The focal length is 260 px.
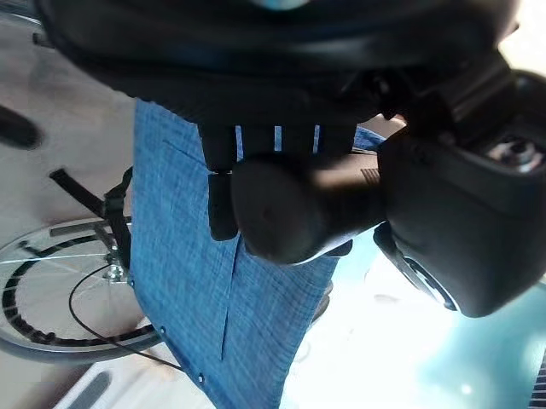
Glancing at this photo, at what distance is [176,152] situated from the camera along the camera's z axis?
31.2 centimetres

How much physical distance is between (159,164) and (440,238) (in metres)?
0.354

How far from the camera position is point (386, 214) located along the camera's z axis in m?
0.092

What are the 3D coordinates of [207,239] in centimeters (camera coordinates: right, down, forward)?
(-9.9, 3.2, 32.6)

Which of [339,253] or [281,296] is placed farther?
[281,296]

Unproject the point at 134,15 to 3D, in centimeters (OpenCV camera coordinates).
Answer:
(-2.5, -3.2, 4.2)

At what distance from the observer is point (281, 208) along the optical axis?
90 millimetres

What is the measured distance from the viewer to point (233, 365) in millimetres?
334

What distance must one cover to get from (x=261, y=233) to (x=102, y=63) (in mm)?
66

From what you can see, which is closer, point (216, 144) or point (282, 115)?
point (282, 115)

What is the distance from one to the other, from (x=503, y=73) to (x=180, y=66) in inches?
2.53

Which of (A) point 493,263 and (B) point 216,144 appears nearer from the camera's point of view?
(A) point 493,263

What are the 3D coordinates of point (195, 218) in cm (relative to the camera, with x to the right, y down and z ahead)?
(-11.4, 0.6, 32.7)

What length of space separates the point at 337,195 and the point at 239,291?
24.8 cm

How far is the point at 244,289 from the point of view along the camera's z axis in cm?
29.5

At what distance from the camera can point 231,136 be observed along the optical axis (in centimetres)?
11.7

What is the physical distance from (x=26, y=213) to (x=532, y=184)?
0.933m

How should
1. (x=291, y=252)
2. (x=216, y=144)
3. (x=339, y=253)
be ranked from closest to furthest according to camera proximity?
1. (x=291, y=252)
2. (x=216, y=144)
3. (x=339, y=253)

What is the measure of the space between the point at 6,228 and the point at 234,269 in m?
0.708

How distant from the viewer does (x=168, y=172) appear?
0.335 meters

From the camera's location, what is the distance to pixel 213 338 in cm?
35.8

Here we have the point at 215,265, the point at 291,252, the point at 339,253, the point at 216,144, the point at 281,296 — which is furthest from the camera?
the point at 215,265

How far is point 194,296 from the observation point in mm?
368
